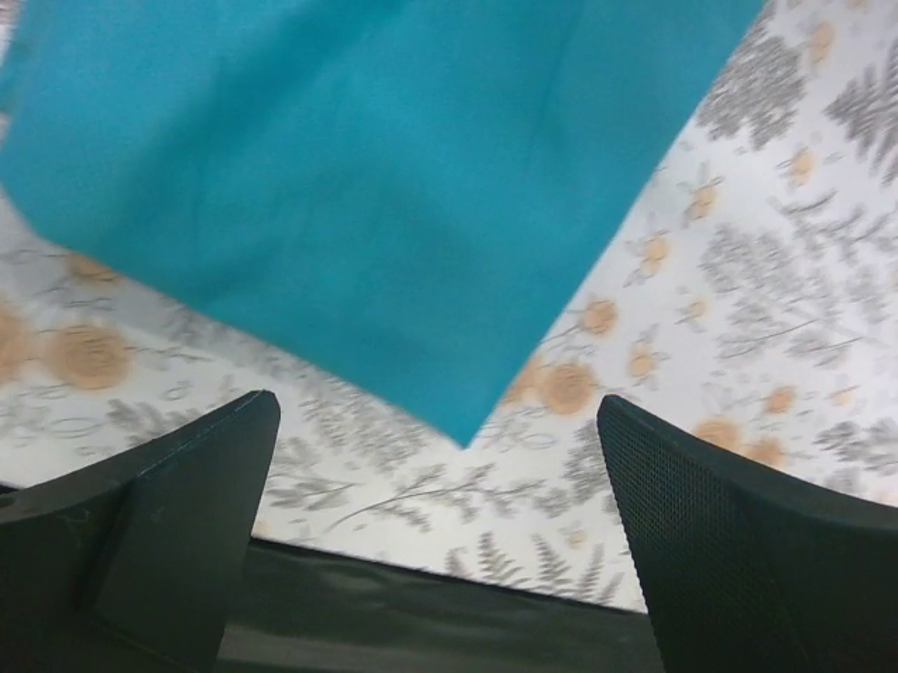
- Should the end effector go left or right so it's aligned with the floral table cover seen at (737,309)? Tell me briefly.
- My answer: right.
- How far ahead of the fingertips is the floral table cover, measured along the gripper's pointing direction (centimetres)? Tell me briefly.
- About 12.2 centimetres along the axis.
